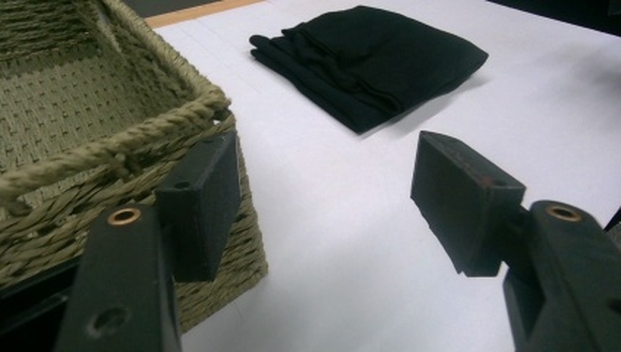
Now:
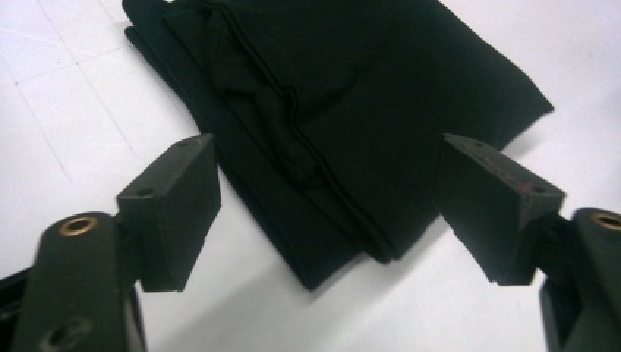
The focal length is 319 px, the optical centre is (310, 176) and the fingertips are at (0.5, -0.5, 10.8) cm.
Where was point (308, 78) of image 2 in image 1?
[347, 50]
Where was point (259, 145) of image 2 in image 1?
[326, 80]
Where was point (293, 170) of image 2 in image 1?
[344, 84]
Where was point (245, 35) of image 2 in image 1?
[313, 38]
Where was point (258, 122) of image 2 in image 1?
[324, 71]
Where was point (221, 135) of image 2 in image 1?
[306, 78]
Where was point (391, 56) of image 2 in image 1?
[392, 43]
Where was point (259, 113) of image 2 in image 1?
[324, 67]
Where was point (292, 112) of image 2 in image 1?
[341, 63]
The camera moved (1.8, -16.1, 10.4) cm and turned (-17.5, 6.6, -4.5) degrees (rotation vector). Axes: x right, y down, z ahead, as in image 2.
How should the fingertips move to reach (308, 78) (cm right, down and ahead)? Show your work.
Same point in image 1: (347, 50)
Lens distortion: small
Without the rotation = (347, 50) rotated by (17.5, -6.6, 4.5) degrees = (329, -78)
Disparity in y = -78 - 78 = -156 px
Pixels from centre = -78 - 176 = -254 px
Depth = (focal length · move down - pixels from centre · move ahead) / disparity = (319 · (-16.1) - (-254) · 10.4) / (-156) = (-5135.9 - (-2641.6)) / (-156) = -2494.3 / (-156) = 16.0 cm
Right of the camera = (x - centre x) · depth / focal length = (308 - 310) · 16.0 / 319 = -0.1 cm
Down from the camera = (y - centre y) · depth / focal length = (78 - 176) · 16.0 / 319 = -4.9 cm
Offset = (right, down, depth) - fingertips = (-0.1, -4.9, 16.0) - (0.5, -0.5, 10.8) = (-0.6, -4.4, 5.2) cm
Between the fingers? no
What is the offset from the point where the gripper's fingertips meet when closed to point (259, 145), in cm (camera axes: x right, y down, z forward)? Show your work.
Same point in image 1: (326, 80)
Lens distortion: small
Without the rotation = (326, 80) rotated by (17.5, -6.6, 4.5) degrees = (301, -41)
Disparity in y = -41 - 145 = -186 px
Pixels from centre = -41 - 176 = -217 px
Depth = (focal length · move down - pixels from centre · move ahead) / disparity = (319 · (-16.1) - (-217) · 10.4) / (-186) = (-5135.9 - (-2256.8)) / (-186) = -2879.1 / (-186) = 15.5 cm
Right of the camera = (x - centre x) · depth / focal length = (259 - 310) · 15.5 / 319 = -2.5 cm
Down from the camera = (y - centre y) · depth / focal length = (145 - 176) · 15.5 / 319 = -1.5 cm
Offset = (right, down, depth) - fingertips = (-2.5, -1.5, 15.5) - (0.5, -0.5, 10.8) = (-3.0, -1.0, 4.7) cm
Between the fingers? no
